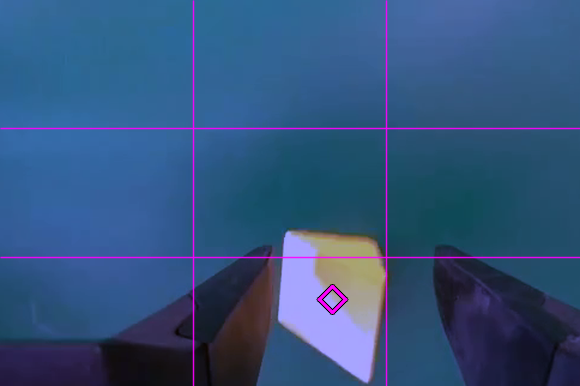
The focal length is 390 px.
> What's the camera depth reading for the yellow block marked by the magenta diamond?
About 0.107 m.
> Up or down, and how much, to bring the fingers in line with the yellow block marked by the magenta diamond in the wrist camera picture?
Estimate: 0.008 m down.
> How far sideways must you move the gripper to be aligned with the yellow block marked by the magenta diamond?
Should be 0.007 m to the left.
